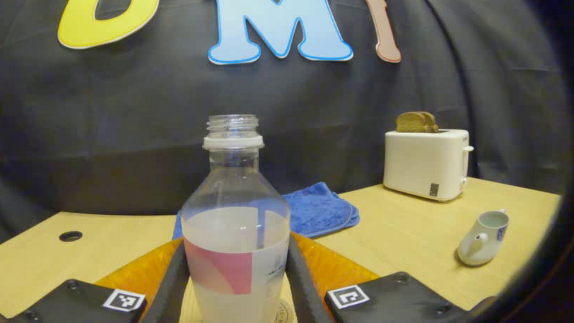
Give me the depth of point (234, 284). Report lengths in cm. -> Estimated at 10.3 cm.
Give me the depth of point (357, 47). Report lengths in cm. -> Estimated at 54.7 cm.
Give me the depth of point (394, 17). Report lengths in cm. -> Estimated at 59.8 cm.
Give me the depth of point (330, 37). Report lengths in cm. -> Estimated at 51.0 cm.
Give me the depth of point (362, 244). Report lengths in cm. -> Estimated at 35.0 cm.
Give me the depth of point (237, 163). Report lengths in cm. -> Estimated at 11.0 cm.
